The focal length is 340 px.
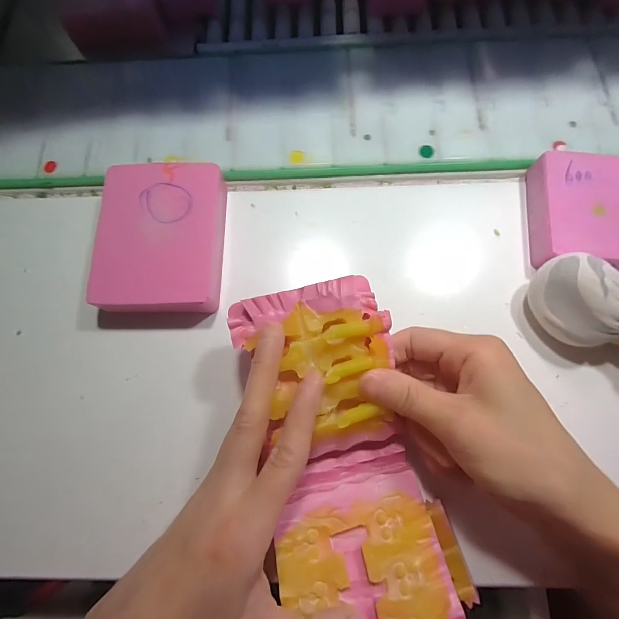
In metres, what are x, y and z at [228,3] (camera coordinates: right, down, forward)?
(-0.074, -0.276, 0.305)

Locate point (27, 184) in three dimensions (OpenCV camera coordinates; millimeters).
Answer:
(-218, -97, 256)

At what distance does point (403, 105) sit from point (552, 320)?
0.188 m

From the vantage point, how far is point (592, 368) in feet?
0.702

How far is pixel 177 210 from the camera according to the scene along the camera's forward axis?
0.221 meters

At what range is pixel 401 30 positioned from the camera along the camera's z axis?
29.7 centimetres

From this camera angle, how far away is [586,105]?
0.256 metres

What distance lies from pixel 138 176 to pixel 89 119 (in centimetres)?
9.8

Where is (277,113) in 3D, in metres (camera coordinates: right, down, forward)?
(-0.025, -0.154, 0.265)

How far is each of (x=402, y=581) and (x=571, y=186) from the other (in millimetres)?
257

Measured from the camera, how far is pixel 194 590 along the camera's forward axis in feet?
0.446

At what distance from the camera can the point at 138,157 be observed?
256 millimetres

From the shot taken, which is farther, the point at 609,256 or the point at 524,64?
the point at 524,64

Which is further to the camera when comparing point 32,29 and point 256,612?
point 32,29

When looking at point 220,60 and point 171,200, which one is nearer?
point 171,200

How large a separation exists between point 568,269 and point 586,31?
0.236 metres

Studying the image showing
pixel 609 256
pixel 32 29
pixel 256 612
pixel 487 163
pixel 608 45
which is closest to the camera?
pixel 256 612

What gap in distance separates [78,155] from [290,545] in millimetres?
306

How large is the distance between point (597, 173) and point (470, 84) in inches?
4.44

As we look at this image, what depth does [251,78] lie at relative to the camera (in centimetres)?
27.6

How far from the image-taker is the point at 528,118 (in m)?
0.257

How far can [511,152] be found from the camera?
0.249 meters

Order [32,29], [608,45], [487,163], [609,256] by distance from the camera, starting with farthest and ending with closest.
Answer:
[32,29]
[608,45]
[487,163]
[609,256]
